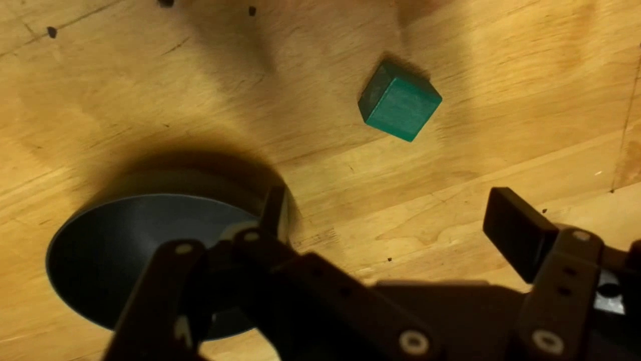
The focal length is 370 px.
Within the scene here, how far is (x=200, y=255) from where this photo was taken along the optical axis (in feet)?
0.340

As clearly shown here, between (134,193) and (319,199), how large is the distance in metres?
0.160

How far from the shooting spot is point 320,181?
33.1 cm

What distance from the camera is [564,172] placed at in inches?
14.10

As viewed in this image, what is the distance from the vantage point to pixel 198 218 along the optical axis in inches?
13.19

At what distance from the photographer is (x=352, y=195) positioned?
34.5 centimetres

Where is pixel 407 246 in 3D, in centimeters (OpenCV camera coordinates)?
(9.2, 6.9, 39.7)

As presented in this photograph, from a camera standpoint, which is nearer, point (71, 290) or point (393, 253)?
point (71, 290)

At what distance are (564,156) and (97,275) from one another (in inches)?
16.71

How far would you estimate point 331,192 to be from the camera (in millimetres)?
340

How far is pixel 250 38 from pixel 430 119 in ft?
0.512

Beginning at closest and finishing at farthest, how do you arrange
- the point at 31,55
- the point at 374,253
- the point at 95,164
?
1. the point at 31,55
2. the point at 95,164
3. the point at 374,253

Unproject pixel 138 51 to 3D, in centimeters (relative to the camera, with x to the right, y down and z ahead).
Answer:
(-12.5, -8.8, 24.9)

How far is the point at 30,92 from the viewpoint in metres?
0.258

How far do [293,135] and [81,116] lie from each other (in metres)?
0.157

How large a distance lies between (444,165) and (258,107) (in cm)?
17.5

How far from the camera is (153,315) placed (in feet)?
0.267

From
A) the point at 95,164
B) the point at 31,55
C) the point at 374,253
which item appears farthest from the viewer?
the point at 374,253

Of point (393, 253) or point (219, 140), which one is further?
point (393, 253)

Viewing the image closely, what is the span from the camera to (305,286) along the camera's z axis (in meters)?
0.085

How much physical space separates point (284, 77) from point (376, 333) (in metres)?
0.230

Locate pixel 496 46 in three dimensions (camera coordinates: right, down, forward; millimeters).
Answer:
(130, -101, 275)
